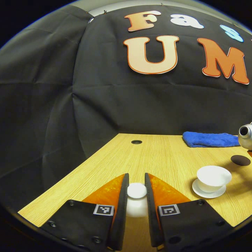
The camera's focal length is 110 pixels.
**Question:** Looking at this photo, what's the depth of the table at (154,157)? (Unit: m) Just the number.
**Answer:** 0.393

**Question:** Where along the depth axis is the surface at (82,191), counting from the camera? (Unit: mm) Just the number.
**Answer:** 202

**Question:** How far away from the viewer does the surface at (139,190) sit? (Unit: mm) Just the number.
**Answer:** 99

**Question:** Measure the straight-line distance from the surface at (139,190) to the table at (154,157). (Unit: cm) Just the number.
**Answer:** 31.3

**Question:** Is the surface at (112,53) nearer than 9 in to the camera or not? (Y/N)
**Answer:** N

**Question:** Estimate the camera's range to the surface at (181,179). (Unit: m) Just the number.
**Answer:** 0.242

